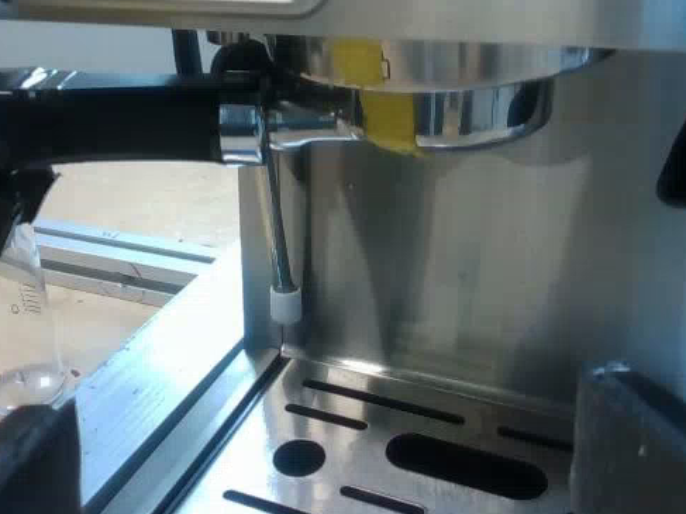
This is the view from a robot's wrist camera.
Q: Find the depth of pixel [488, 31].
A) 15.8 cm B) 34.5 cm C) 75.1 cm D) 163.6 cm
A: A
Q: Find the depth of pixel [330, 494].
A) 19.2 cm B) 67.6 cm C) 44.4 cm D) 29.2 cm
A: D
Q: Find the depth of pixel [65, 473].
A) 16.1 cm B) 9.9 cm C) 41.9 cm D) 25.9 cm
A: B
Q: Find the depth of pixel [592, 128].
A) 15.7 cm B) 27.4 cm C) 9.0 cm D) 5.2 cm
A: B
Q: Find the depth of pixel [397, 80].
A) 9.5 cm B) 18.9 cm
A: B
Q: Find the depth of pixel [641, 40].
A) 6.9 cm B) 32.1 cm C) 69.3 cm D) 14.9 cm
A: D
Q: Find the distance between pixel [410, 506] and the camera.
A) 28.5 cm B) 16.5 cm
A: A
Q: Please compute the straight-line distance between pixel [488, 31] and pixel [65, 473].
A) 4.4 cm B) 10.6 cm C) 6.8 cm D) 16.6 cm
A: B
